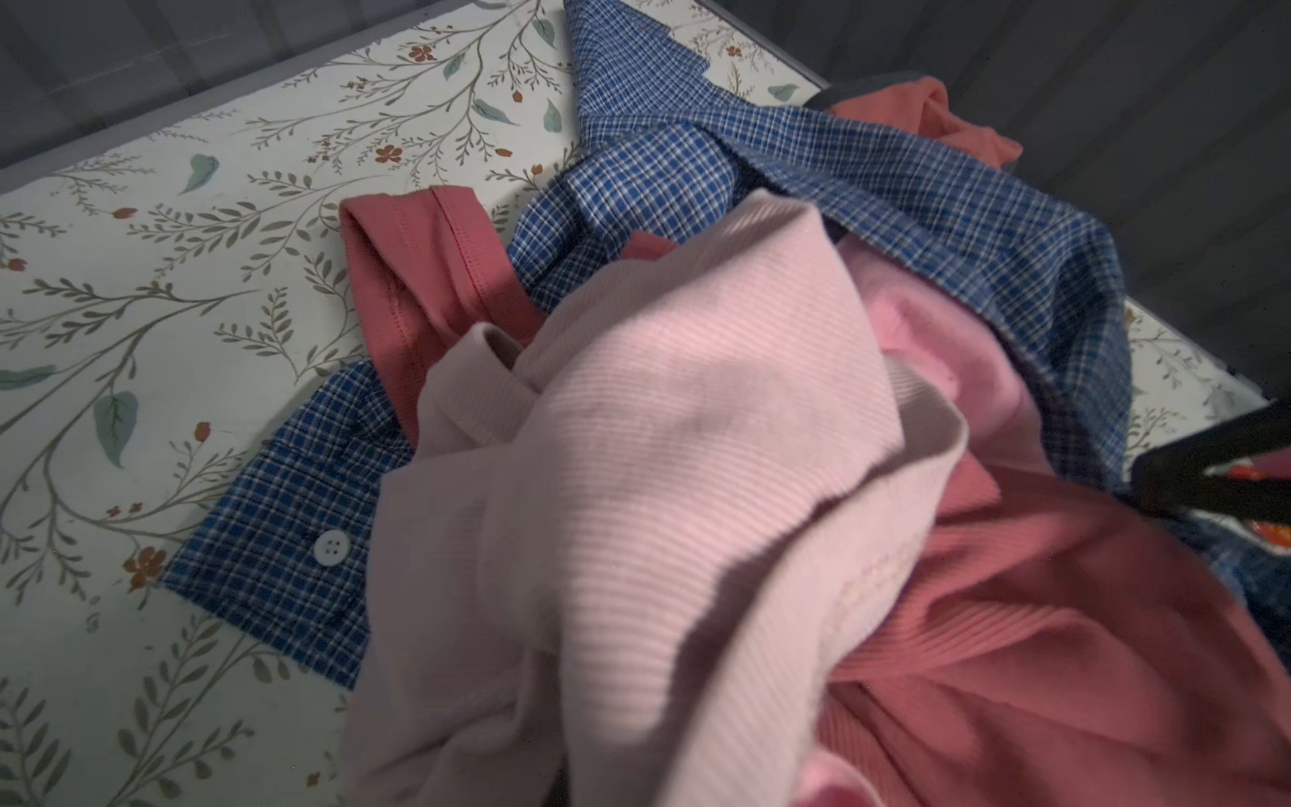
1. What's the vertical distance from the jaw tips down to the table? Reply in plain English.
I'd estimate 10.4 cm.
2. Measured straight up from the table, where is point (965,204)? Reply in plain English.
It's 8.3 cm up.
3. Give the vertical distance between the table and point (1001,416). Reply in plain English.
Its height is 9.0 cm.
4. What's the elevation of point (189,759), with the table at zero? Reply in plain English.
It's 0.0 cm up.
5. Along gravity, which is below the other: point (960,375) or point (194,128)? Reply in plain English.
It's point (194,128).
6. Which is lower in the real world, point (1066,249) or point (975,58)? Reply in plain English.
It's point (975,58).
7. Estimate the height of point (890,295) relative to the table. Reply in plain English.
It's 9.1 cm up.
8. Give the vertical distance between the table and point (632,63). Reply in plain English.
Its height is 1.8 cm.
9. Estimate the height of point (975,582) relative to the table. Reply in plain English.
It's 10.9 cm up.
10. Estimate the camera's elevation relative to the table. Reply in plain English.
It's 20.9 cm up.
